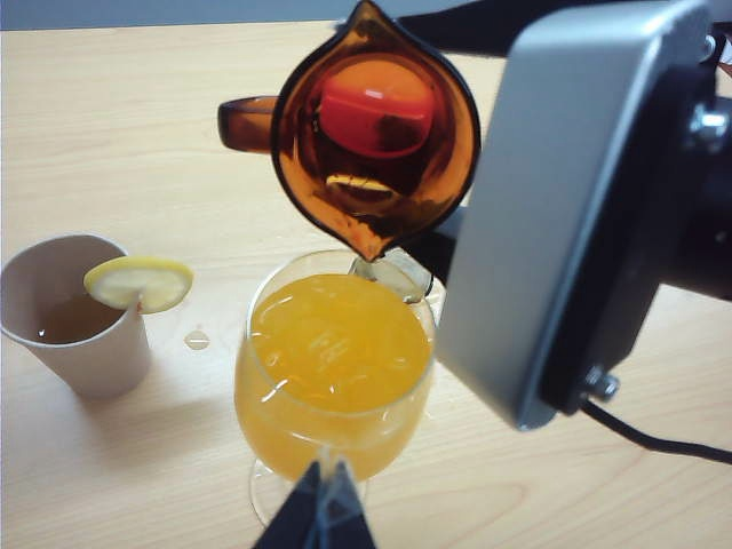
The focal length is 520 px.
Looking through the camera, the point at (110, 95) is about 0.52m away.
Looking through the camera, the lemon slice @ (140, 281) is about 0.28m away.
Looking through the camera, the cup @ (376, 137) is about 0.15m away.
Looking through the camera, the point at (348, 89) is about 0.15m away.
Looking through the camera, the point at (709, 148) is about 0.08m away.
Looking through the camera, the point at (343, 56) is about 0.14m away.
